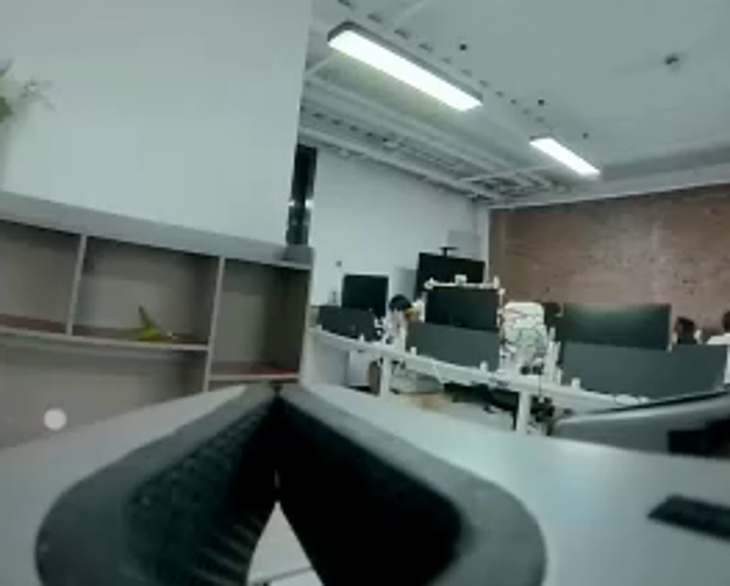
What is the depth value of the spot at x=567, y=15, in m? Looks like 2.137 metres.
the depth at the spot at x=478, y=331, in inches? Approximately 113.1 inches.
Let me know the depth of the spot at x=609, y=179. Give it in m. 4.713 metres, roughly.
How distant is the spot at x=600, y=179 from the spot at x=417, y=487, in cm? They're about 564.9 centimetres apart.
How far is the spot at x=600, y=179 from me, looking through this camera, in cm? Looks like 478.0 centimetres.
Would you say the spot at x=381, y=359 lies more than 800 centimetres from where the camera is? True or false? false
